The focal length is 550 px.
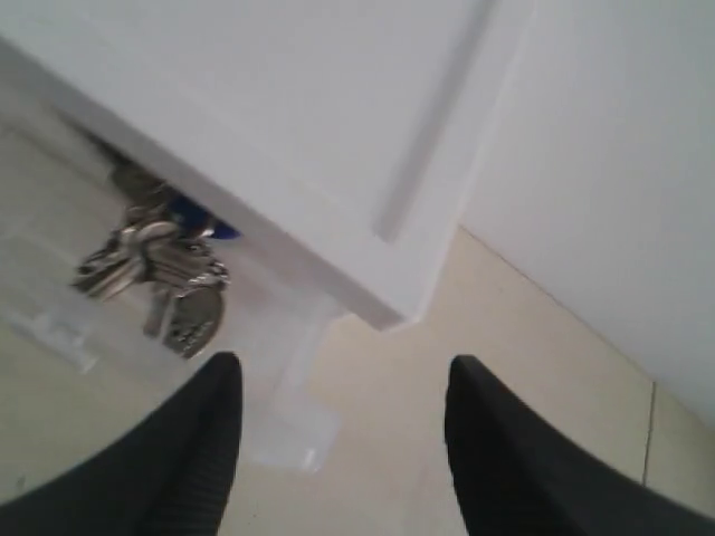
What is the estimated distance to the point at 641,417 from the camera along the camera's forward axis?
22.64 inches

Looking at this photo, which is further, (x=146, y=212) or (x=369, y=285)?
(x=146, y=212)

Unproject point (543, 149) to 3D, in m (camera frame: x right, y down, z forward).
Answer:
(0.144, -0.074, 0.424)

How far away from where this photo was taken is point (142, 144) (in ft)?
0.524

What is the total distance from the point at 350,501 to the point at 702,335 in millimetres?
370

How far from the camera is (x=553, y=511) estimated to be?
0.065 metres

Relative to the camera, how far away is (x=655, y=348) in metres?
0.571

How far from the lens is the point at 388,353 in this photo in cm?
44.6

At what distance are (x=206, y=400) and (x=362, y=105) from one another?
134 millimetres

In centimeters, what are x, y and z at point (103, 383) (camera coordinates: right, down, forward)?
(-15.3, 8.4, 33.6)

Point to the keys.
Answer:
(156, 279)

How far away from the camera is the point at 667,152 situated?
38.5 cm

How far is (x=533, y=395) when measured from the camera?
0.509 meters

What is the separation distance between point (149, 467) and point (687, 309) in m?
0.544

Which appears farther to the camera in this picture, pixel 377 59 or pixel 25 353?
pixel 25 353

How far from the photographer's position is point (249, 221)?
0.171 metres

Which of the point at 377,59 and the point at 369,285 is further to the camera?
the point at 377,59

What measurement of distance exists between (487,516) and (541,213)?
420 millimetres
